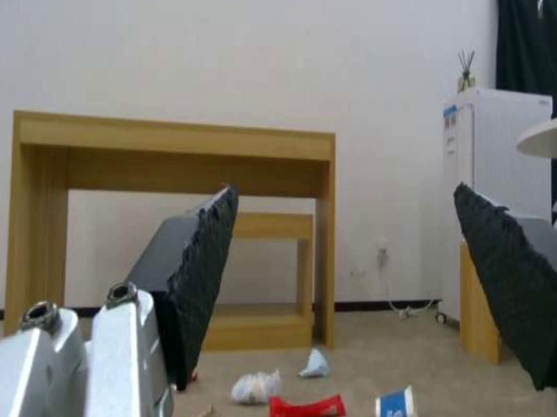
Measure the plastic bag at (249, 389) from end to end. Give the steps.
Physical size ≈ 15.7 cm
Opposite edges: (231, 392), (280, 385)
Size in the image = √((280 − 231)² + (392 − 385)²) = 49 px
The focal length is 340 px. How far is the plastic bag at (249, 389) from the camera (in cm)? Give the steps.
Distance from the camera = focal length × physical size / size in the image = 340 × 15.7 / 49 = 108.9 cm
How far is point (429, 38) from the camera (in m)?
2.415
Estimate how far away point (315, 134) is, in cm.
159.6
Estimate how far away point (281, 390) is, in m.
1.175
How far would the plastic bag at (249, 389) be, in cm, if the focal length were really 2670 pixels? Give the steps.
Distance from the camera = focal length × physical size / size in the image = 2670 × 15.7 / 49 = 855.5 cm
